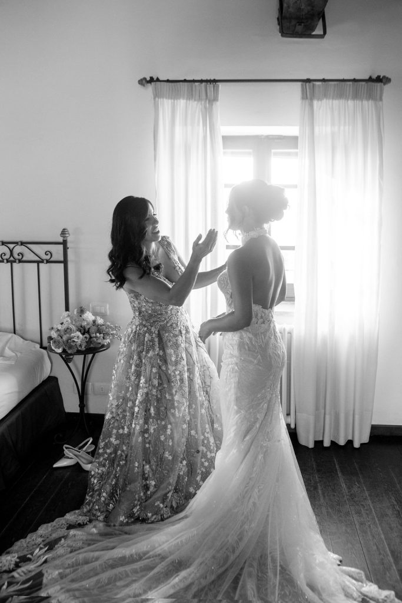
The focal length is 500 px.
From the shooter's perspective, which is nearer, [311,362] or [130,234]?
[130,234]

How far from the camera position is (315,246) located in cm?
350

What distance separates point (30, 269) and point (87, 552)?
7.66 feet

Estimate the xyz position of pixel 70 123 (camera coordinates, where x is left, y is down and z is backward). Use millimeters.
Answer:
(967, -1320, -3721)

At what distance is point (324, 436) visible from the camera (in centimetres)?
360

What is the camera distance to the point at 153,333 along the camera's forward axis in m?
2.80

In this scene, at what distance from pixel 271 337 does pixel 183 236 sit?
143 centimetres

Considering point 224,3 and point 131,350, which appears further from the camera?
point 224,3

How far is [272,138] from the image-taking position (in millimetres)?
3857

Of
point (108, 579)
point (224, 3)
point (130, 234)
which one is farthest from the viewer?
point (224, 3)

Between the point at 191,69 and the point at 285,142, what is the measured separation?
0.89m

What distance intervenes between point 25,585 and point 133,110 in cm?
303

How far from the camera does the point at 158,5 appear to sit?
3.55 m

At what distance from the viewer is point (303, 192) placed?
349 cm

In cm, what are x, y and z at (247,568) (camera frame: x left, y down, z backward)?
(-19, 111, -209)

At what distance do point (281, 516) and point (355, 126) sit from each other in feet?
8.52

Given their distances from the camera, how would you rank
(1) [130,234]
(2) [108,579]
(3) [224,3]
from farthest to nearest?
(3) [224,3] > (1) [130,234] > (2) [108,579]

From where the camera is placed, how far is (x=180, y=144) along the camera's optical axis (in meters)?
3.51

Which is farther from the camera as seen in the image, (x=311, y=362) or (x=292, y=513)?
(x=311, y=362)

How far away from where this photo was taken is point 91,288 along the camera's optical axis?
12.8ft

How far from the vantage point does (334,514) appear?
9.03 ft

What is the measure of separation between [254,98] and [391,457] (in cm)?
271

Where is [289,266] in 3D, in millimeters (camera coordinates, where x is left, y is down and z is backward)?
(-716, -282, -4031)
